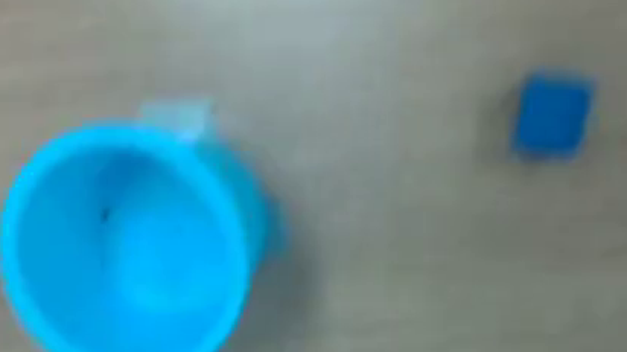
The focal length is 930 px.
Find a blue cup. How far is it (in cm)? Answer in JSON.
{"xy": [128, 256], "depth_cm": 42.9}
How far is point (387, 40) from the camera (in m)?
0.386
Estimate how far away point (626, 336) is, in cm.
41.0
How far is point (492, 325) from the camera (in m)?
0.418
